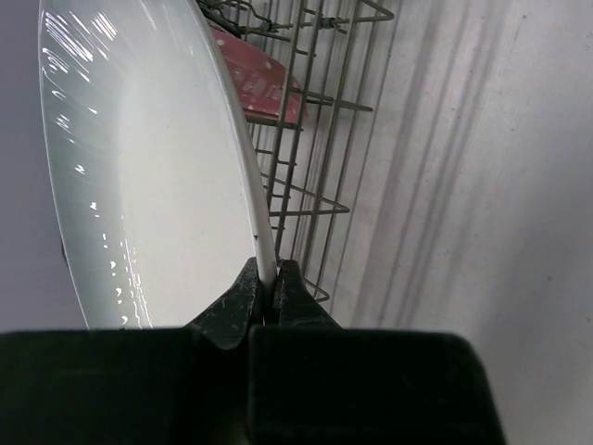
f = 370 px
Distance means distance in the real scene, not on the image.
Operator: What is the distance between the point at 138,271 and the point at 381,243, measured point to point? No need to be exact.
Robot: around 265 millimeters
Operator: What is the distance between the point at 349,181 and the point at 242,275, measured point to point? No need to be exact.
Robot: around 345 millimeters
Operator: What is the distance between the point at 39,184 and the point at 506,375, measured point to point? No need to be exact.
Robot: around 694 millimeters
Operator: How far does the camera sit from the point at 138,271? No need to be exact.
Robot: around 241 millimeters
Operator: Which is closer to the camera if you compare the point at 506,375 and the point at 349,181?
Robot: the point at 506,375
